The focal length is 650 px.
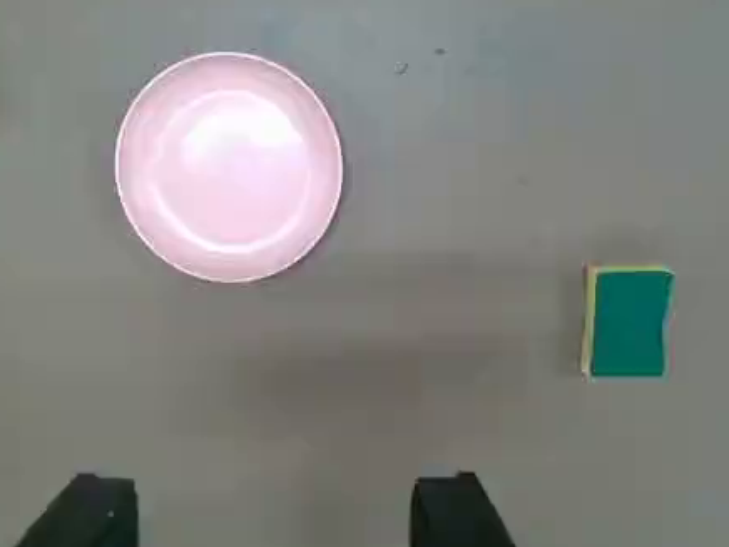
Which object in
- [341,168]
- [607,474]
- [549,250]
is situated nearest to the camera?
[341,168]

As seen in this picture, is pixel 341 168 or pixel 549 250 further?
pixel 549 250

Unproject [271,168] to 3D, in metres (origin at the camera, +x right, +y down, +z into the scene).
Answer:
(-0.084, -0.095, 0.582)

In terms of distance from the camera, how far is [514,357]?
24.82 inches

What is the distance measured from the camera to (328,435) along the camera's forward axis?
0.636 m

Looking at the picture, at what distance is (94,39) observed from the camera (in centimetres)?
55.6

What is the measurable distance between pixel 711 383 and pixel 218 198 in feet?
1.655

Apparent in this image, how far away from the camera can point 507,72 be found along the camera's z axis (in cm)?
58.0

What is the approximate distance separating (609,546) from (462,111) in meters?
0.462

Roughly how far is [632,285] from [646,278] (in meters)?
0.013

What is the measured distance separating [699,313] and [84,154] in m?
0.593

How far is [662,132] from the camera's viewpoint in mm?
597

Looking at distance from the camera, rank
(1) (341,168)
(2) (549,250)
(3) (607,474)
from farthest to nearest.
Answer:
(3) (607,474), (2) (549,250), (1) (341,168)

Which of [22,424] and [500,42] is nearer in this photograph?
[500,42]

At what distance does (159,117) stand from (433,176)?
251mm

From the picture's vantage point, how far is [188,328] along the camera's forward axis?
0.610 metres

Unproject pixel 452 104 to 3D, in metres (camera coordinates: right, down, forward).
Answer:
(0.077, -0.150, 0.583)

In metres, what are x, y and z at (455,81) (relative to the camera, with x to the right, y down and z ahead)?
(0.080, -0.170, 0.579)

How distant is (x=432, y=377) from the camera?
63.0 centimetres

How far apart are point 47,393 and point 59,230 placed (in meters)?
0.165

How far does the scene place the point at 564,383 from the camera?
0.638 meters

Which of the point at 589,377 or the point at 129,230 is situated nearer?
the point at 129,230

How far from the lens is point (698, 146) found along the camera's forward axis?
23.64 inches
